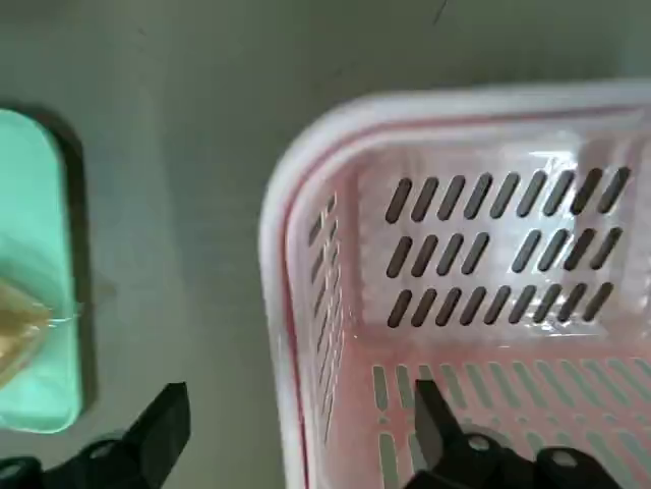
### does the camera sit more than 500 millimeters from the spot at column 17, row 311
no

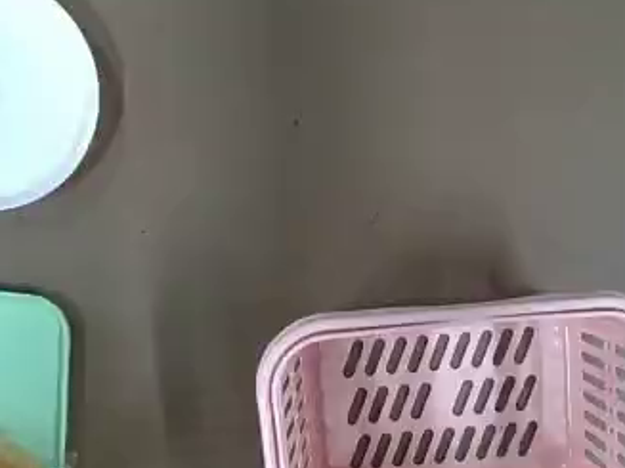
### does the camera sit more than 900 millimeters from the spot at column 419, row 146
no

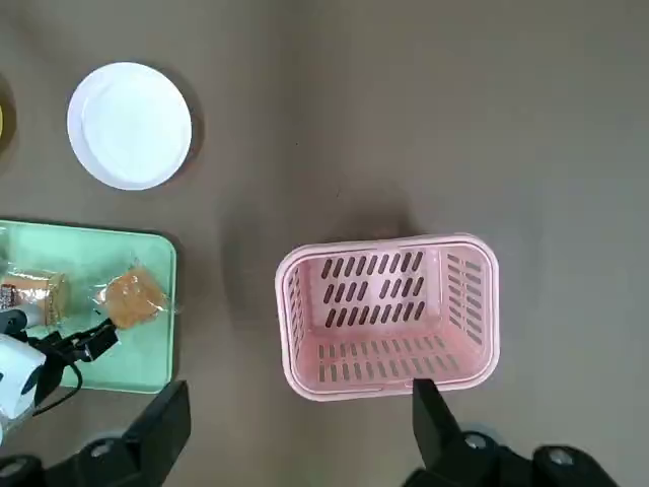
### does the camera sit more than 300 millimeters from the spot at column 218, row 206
yes

